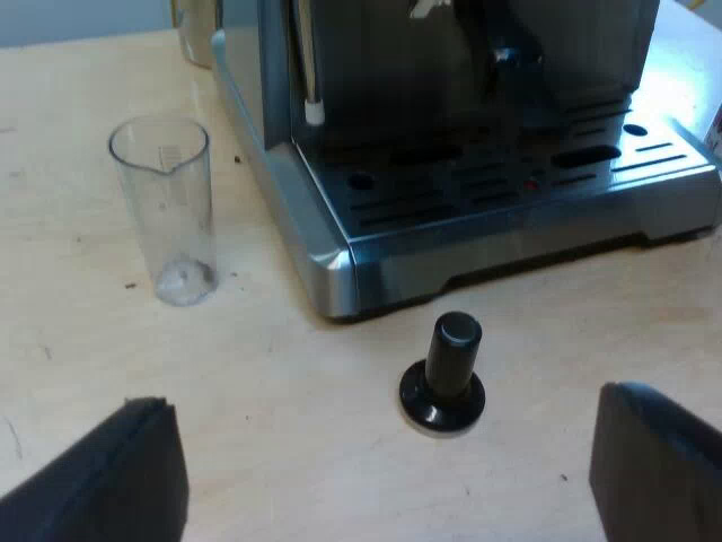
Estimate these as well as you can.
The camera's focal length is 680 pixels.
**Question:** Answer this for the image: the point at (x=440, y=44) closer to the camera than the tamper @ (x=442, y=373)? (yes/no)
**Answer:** no

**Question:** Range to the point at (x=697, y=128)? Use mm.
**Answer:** That's 634 mm.

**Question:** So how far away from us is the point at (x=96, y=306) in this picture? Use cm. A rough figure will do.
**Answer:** Close to 43 cm.

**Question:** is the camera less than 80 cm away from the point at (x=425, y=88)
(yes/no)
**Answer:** yes

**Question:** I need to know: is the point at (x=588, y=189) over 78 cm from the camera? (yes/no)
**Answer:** no

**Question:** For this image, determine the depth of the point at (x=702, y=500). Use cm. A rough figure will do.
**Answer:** Estimated at 9 cm.

